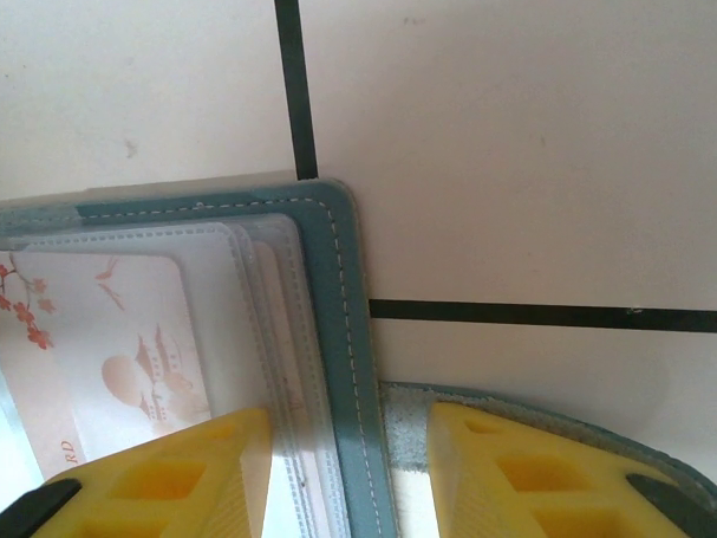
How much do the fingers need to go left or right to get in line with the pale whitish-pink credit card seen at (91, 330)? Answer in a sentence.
I need to move sideways to line up with the pale whitish-pink credit card seen at (91, 330), and the move is 54mm left.

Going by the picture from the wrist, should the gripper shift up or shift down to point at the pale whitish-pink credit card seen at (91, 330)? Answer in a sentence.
In the wrist camera frame, the gripper points at the pale whitish-pink credit card seen at (91, 330) by going up.

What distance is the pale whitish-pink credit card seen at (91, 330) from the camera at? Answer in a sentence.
The distance between the lens and the pale whitish-pink credit card seen at (91, 330) is 97mm.

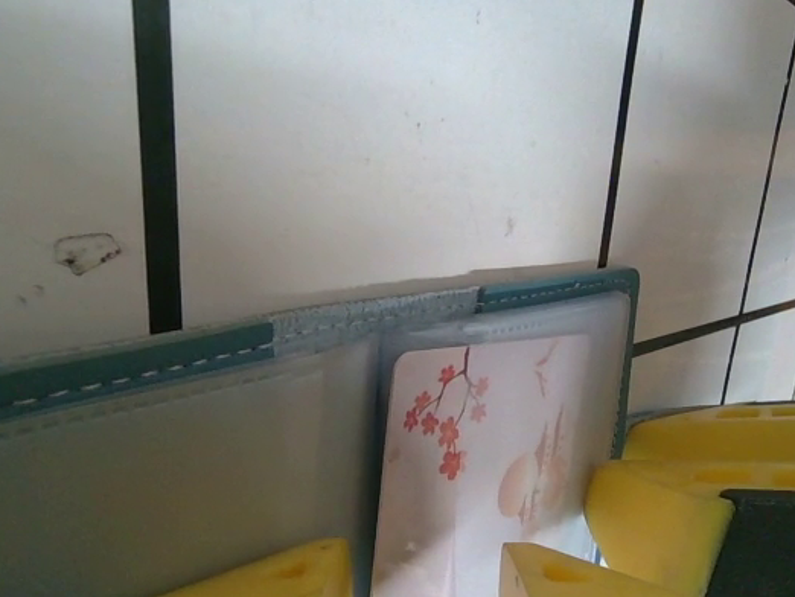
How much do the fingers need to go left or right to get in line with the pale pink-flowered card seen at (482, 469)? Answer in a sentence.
I need to move sideways to line up with the pale pink-flowered card seen at (482, 469), and the move is 10mm right.

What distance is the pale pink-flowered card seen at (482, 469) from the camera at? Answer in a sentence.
The distance between the lens and the pale pink-flowered card seen at (482, 469) is 110mm.

